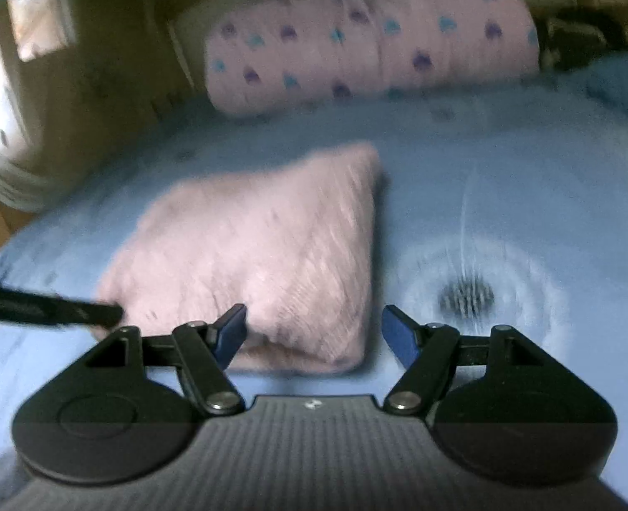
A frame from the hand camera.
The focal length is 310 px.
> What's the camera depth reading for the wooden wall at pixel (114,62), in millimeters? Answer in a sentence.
The camera sees the wooden wall at pixel (114,62) at a depth of 825 millimeters.
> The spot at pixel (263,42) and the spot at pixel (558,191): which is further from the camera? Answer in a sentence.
Checking the spot at pixel (263,42) against the spot at pixel (558,191), the farther from the camera turns out to be the spot at pixel (263,42).
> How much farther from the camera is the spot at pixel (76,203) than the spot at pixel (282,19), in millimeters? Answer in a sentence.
Seen from the camera, the spot at pixel (76,203) lies further off than the spot at pixel (282,19) by about 102 millimeters.
